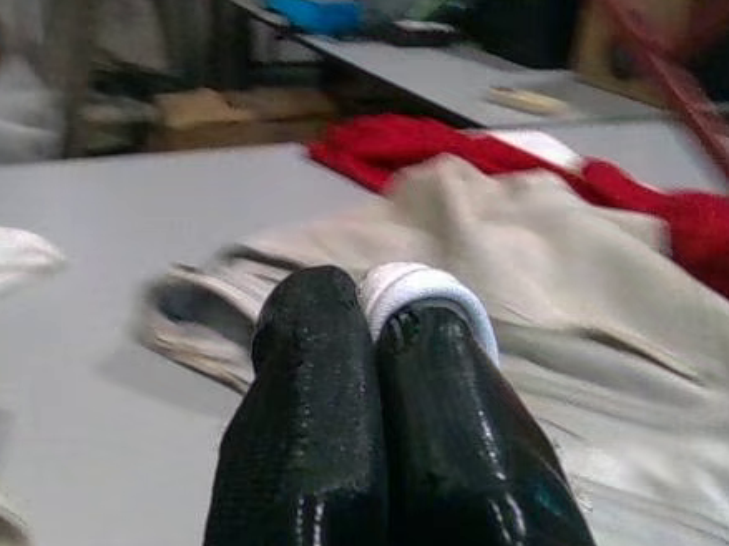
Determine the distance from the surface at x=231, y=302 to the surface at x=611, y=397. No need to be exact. ~0.23 m.
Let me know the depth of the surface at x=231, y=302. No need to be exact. ~0.42 m.
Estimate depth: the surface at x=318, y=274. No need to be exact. ~0.09 m.
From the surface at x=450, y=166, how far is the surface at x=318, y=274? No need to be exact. ~0.44 m.
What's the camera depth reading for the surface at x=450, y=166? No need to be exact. ~0.52 m.
